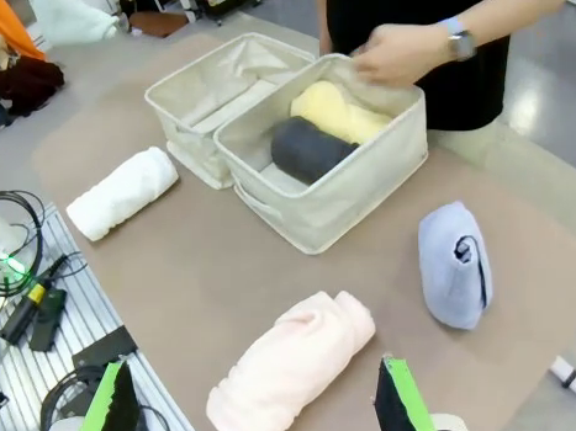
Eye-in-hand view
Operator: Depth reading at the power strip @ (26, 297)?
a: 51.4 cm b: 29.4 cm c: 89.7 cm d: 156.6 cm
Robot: c
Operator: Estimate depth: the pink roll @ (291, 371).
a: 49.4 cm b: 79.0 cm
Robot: a
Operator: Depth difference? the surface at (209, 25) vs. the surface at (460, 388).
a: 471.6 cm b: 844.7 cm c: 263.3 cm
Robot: c
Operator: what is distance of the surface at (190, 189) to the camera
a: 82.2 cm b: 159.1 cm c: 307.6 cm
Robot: a
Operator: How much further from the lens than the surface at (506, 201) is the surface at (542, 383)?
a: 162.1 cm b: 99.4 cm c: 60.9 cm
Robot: c
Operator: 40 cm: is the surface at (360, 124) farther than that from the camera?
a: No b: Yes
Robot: b
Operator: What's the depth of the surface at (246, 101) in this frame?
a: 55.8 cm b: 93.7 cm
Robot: b
